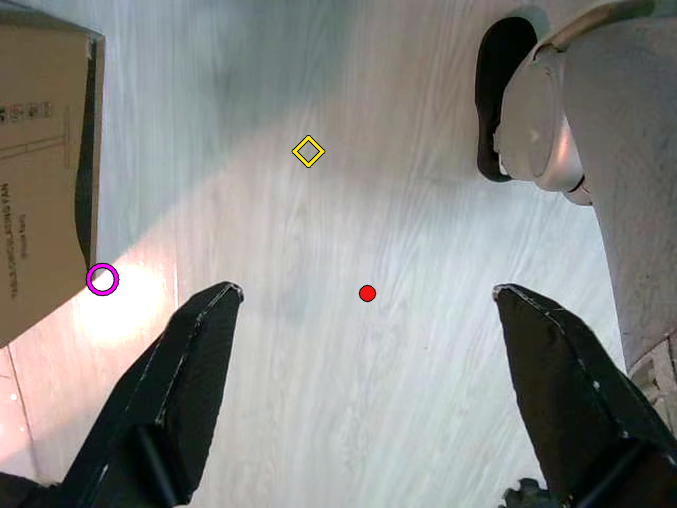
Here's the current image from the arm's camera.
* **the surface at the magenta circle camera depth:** 28.3 in
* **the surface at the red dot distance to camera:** 26.8 in
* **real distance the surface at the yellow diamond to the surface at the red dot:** 9.4 in
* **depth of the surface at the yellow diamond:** 23.2 in
